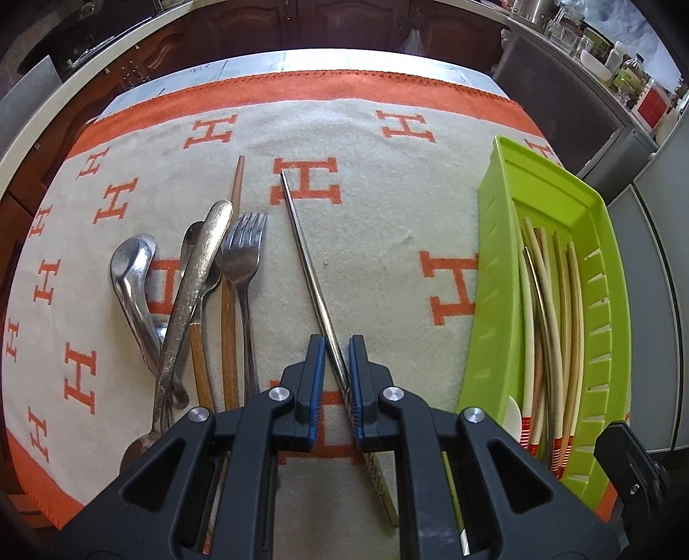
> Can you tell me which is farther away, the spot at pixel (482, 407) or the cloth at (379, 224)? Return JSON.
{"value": "cloth at (379, 224)"}
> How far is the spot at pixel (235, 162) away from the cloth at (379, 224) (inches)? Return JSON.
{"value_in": 4.6}
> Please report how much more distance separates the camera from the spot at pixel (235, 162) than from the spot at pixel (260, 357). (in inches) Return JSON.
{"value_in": 2.1}
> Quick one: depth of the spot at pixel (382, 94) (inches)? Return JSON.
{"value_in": 8.8}
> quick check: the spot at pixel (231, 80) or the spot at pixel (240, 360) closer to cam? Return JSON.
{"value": "spot at pixel (240, 360)"}
